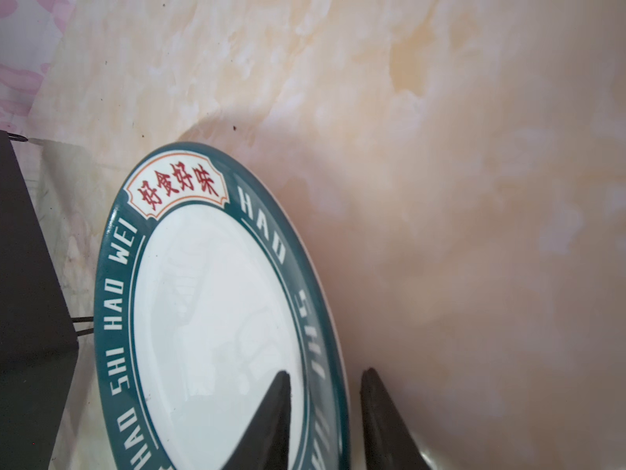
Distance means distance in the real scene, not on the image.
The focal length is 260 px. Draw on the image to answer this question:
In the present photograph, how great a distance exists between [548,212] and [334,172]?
6.8cm

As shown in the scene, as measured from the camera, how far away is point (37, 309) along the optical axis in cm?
22.3

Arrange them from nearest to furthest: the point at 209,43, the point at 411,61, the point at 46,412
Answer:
the point at 411,61 < the point at 209,43 < the point at 46,412

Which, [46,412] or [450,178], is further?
[46,412]

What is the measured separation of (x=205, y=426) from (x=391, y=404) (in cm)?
12.2

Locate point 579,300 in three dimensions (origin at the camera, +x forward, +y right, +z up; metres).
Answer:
(0.063, 0.068, -0.016)

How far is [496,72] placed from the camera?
7.3cm

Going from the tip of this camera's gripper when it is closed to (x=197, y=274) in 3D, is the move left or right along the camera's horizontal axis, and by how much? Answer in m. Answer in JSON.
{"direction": "left", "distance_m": 0.066}

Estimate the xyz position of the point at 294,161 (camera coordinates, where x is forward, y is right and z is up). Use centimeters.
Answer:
(11.7, -0.8, 3.0)

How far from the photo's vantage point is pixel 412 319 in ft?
0.29

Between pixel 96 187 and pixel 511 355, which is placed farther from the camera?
pixel 96 187

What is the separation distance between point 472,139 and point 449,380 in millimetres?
70

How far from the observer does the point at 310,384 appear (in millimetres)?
95

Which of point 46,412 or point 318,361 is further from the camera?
point 46,412

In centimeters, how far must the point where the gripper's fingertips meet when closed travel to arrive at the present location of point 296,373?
1.6

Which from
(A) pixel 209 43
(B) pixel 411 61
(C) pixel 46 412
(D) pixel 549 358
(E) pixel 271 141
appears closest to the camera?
(D) pixel 549 358

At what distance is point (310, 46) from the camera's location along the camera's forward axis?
0.11 m

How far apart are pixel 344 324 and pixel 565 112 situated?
90mm

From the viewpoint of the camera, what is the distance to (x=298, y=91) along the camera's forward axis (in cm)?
11.5

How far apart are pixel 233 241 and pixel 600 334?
129 millimetres

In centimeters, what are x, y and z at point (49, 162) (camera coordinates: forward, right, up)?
(34.6, -33.1, 8.5)

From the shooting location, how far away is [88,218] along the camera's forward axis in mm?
264

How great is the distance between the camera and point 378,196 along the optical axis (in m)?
0.09

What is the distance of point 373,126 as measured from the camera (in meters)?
0.10

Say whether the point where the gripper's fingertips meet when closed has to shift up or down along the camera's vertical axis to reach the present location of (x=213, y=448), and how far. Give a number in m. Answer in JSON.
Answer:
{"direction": "down", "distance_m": 0.057}

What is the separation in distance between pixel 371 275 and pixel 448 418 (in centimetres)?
4.8

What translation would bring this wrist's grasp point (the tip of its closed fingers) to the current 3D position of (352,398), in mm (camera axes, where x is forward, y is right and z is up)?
(6, 12, -8)
